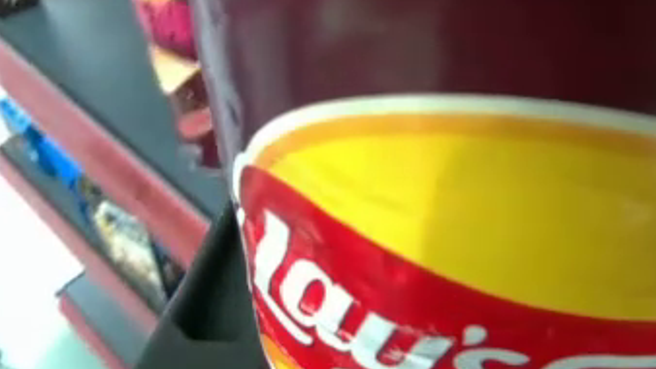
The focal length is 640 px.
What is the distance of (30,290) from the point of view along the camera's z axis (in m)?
1.64

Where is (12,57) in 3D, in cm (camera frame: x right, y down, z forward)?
(-27.2, -11.0, 56.1)

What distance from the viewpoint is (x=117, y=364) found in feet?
4.50

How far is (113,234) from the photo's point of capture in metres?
0.84

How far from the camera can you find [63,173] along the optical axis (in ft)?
3.27

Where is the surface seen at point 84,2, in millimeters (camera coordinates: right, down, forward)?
(-230, -173, 610)

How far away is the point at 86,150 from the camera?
50.4 cm

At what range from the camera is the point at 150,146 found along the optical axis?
18.60 inches

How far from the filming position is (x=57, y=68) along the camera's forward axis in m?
0.54

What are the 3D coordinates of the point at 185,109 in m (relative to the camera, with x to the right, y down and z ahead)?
(-0.091, -0.048, 0.411)

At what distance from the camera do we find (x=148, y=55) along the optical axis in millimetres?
550

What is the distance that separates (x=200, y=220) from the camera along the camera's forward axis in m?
0.43
